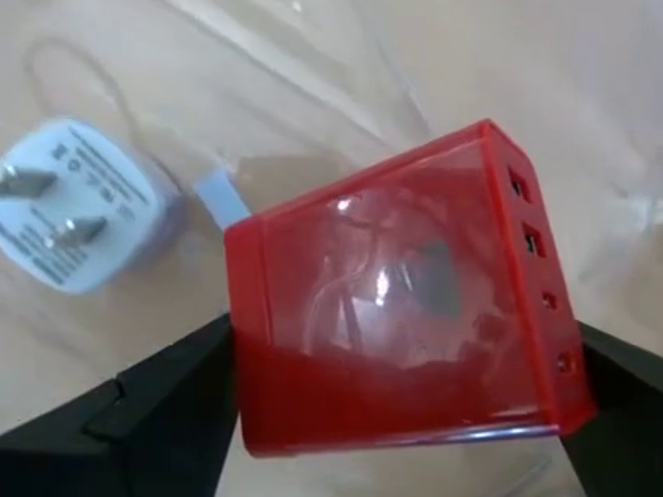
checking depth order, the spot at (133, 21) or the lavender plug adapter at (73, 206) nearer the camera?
The lavender plug adapter at (73, 206).
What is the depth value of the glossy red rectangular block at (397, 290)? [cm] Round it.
Approx. 8 centimetres.
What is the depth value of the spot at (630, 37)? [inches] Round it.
Approx. 6 inches.
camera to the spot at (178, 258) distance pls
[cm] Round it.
Approx. 14 centimetres.
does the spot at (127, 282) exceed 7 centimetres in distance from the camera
Yes.
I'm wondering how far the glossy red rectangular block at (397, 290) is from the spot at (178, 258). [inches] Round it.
Approx. 3 inches.
